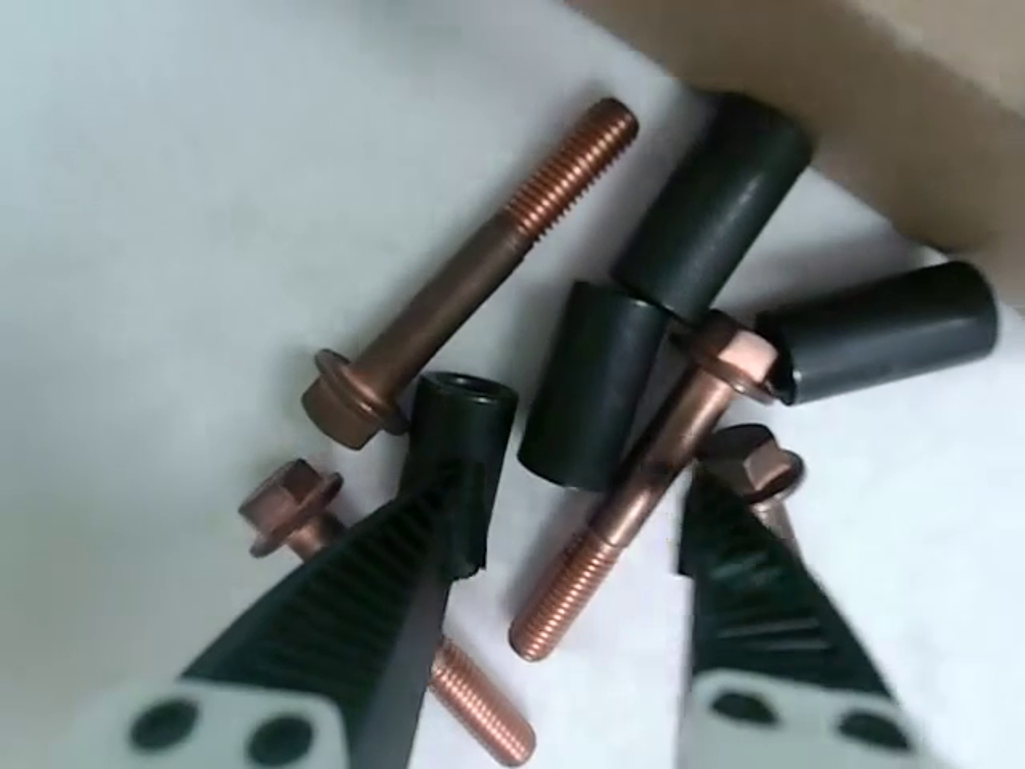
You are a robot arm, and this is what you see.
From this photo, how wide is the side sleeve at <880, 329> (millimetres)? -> 16 mm
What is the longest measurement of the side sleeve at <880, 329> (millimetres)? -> 34 mm
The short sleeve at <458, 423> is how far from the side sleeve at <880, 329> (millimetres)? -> 69 mm
